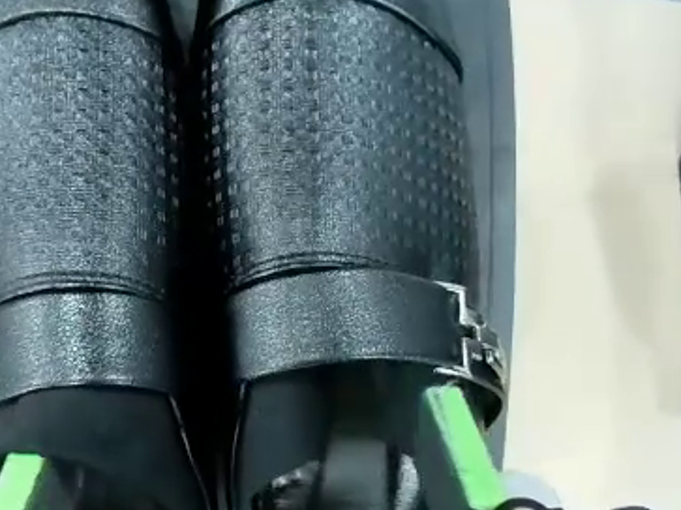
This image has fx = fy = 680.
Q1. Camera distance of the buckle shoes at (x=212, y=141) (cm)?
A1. Approximately 16.5 cm.

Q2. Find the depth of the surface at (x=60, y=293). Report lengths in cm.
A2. Approximately 13.5 cm.

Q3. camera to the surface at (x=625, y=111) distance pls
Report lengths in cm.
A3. Approximately 37.4 cm.

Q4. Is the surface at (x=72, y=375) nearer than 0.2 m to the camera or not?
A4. Yes.

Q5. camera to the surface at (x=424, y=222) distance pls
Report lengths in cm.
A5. Approximately 16.1 cm.

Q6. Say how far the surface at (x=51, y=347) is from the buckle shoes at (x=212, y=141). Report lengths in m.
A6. Approximately 0.065 m.

